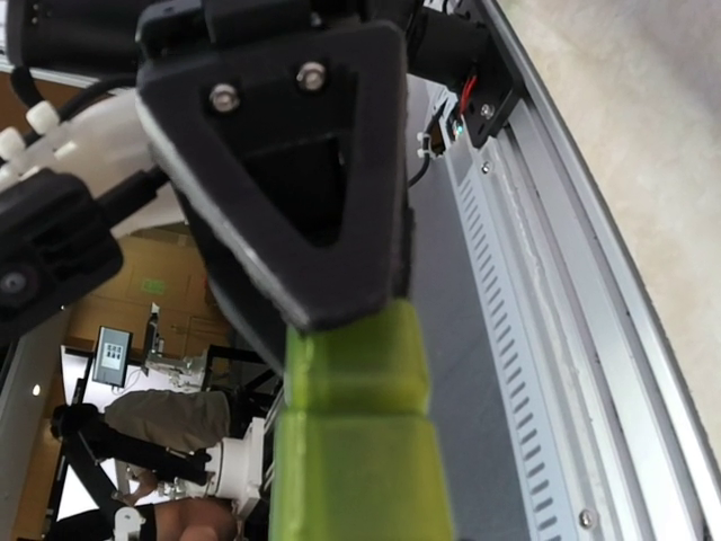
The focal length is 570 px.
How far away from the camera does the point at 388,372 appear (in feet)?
0.343

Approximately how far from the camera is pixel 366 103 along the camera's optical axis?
0.388 feet

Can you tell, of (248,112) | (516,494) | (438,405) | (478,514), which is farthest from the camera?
(438,405)

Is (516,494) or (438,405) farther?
(438,405)

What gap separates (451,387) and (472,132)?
0.683 feet

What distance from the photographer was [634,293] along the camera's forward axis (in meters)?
0.275

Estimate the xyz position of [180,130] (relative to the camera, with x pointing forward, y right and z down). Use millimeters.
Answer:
(115, -36, -29)

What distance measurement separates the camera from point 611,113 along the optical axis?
12.46 inches

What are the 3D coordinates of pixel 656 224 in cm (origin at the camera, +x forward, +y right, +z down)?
(26.8, 15.1, -2.3)

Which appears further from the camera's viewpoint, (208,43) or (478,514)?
(478,514)

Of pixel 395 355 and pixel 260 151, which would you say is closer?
pixel 395 355

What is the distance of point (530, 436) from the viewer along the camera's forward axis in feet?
1.079

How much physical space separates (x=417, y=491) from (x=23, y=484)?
15.792 ft

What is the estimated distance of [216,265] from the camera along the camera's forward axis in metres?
0.164

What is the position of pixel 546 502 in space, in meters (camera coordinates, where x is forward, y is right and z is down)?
(0.301, 0.108, 0.130)

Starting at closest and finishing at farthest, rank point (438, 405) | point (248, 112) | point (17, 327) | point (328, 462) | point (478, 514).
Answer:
1. point (328, 462)
2. point (248, 112)
3. point (17, 327)
4. point (478, 514)
5. point (438, 405)

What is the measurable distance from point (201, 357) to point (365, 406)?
3.284 meters

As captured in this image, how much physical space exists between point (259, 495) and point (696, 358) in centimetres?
83.2

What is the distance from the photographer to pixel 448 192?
511 millimetres

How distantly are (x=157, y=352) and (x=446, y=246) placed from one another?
3.197 metres

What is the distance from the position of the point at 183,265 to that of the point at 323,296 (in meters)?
5.977

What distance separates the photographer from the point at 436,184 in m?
0.544

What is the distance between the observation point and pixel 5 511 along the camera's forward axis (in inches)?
142.60
